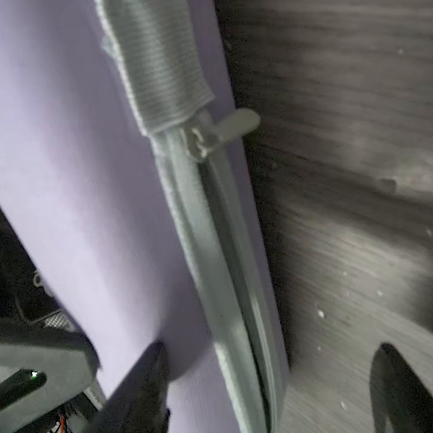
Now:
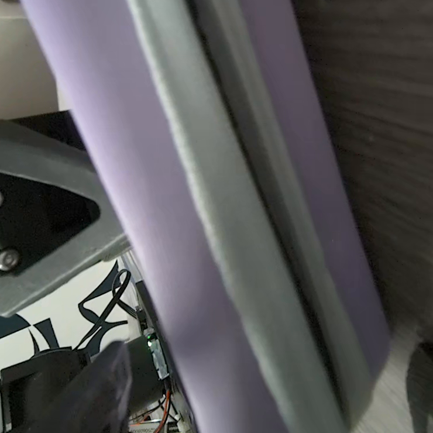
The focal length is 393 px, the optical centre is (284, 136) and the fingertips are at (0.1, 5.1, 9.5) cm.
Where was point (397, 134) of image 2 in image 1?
[296, 162]
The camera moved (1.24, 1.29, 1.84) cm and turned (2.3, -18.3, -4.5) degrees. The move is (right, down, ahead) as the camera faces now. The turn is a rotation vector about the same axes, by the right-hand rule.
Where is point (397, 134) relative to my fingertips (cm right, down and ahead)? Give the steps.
Match in image 1: (296, 162)
Lens distortion: small
With the camera's turn undone = (296, 162) rotated by (-2.3, 18.3, 4.5) degrees = (425, 186)
Disparity in y = 186 - 134 = 52 px
Pixels from centre = 186 - 136 = 50 px
Depth = (focal length * move down - pixels from centre * move ahead) / disparity = (393 * 1.29 - 50 * 1.84) / 52 = (506.97 - 92) / 52 = 414.97 / 52 = 8.0 cm
Right of the camera = (x - centre x) * depth / focal length = (397 - 284) * 8.0 / 393 = 2.3 cm
Down from the camera = (y - centre y) * depth / focal length = (134 - 136) * 8.0 / 393 = 0.0 cm
Offset = (right, down, depth) - fingertips = (2.3, 0.0, 8.0) - (0.1, 5.1, 9.5) = (2.2, -5.1, -1.5) cm
Between the fingers? no
